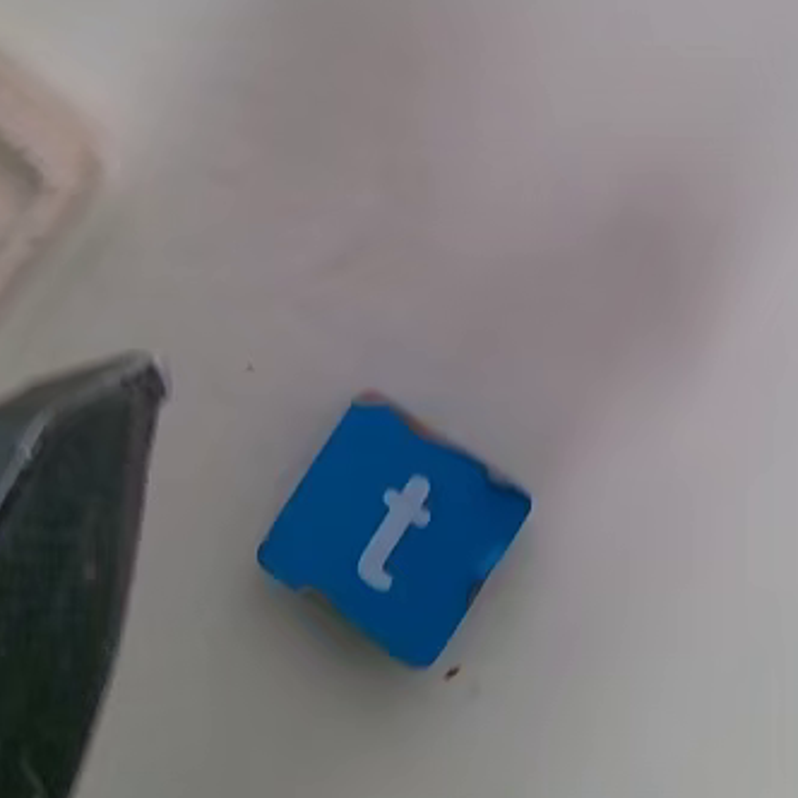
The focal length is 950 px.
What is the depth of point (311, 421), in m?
0.150
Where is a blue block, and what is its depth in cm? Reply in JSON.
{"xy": [397, 525], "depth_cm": 13.9}
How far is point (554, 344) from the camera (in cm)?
15.2
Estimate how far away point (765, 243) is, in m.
0.152
